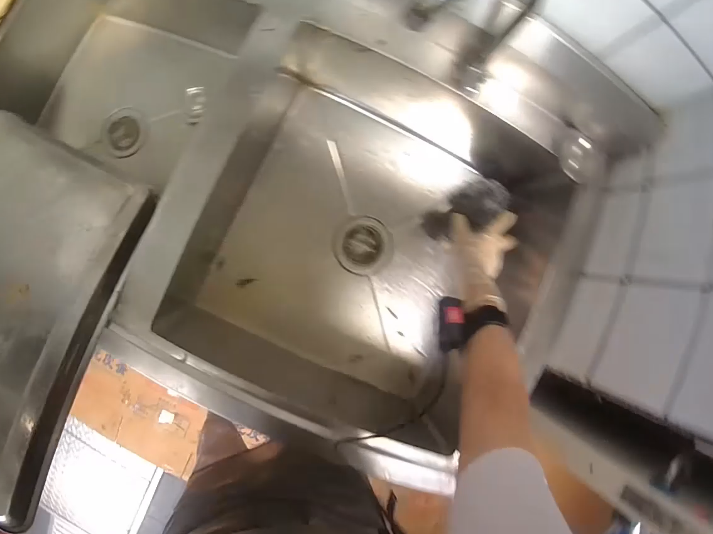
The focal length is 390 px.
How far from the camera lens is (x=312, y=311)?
75.3cm

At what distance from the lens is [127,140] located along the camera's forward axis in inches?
26.51

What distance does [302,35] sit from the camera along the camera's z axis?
0.486m

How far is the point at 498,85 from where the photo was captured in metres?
0.495

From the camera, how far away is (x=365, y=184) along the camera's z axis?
73.9 cm

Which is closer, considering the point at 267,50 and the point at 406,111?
the point at 267,50

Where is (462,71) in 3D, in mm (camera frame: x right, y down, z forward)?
(160, -271, 484)

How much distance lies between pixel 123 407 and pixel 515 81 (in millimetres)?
1500

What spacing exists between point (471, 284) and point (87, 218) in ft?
1.801

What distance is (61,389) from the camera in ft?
1.151

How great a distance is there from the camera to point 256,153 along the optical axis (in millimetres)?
681

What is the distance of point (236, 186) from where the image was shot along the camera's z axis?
2.235ft

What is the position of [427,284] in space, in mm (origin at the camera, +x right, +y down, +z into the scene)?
(144, 36, 778)

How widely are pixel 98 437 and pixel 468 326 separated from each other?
1426 mm

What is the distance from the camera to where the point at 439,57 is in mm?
482

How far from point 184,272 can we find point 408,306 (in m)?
0.443

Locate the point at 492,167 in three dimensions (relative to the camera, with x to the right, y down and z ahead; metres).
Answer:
(0.286, -0.197, 0.742)

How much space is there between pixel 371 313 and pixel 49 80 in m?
0.909

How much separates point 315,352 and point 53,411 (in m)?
0.499
